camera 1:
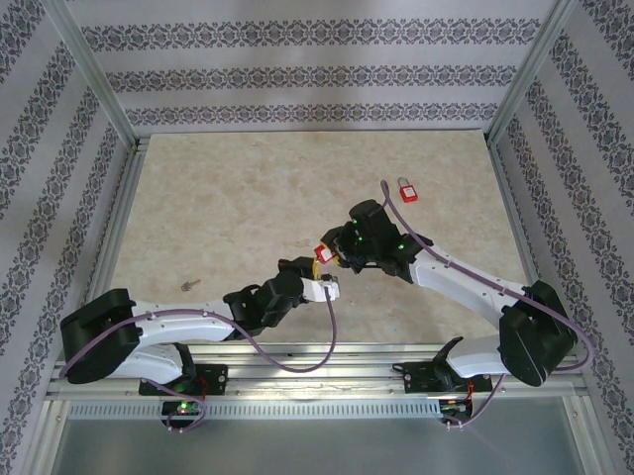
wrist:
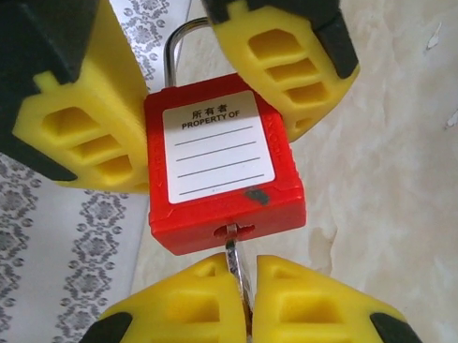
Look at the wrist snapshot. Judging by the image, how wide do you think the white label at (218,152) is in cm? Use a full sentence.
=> The real width of the white label at (218,152) is roughly 2.7 centimeters.
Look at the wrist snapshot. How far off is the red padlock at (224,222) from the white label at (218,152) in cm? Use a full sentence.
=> The distance separating the white label at (218,152) and the red padlock at (224,222) is roughly 1.8 centimeters.
